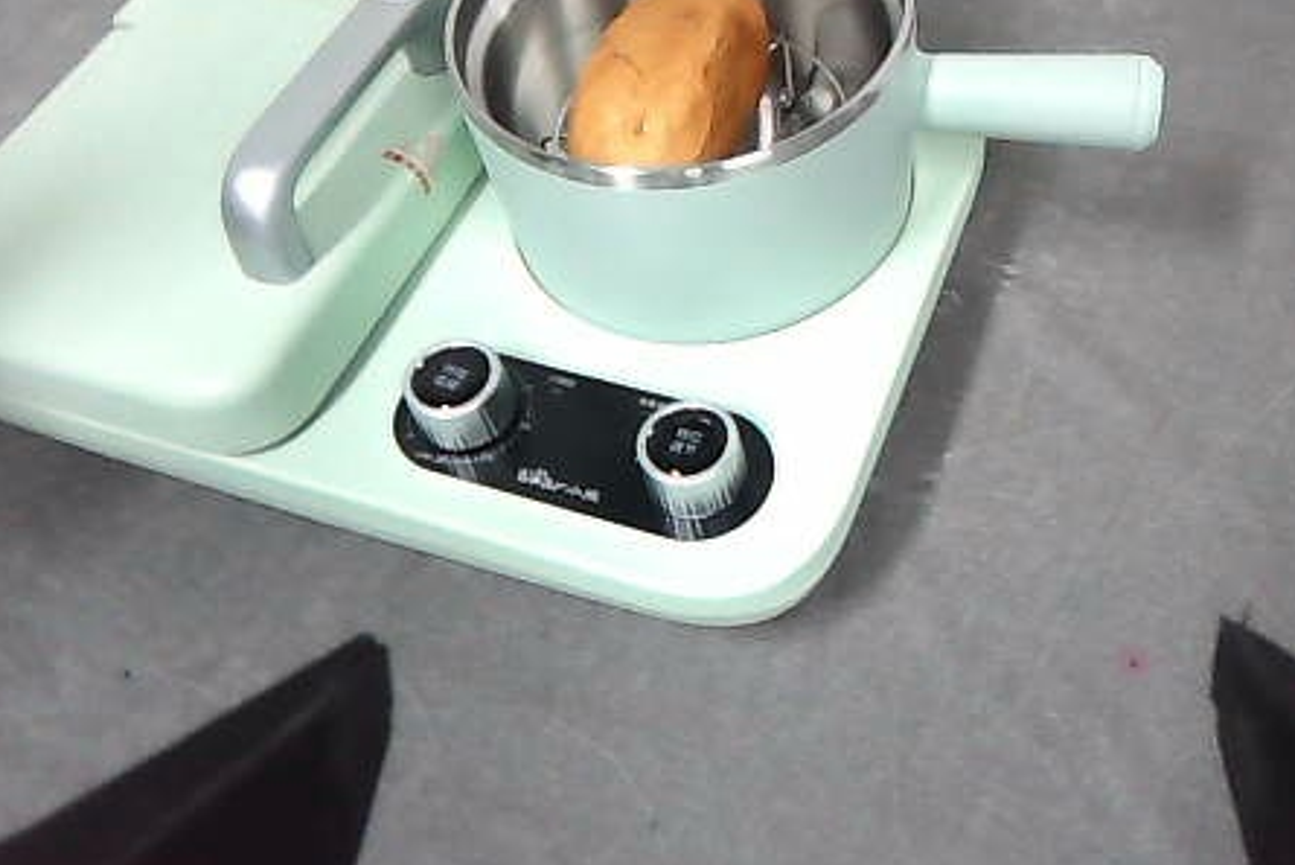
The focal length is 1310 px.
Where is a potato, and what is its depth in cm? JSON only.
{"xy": [670, 85], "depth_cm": 42.2}
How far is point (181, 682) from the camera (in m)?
0.454
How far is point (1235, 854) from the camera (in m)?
0.395
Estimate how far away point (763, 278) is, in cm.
43.6
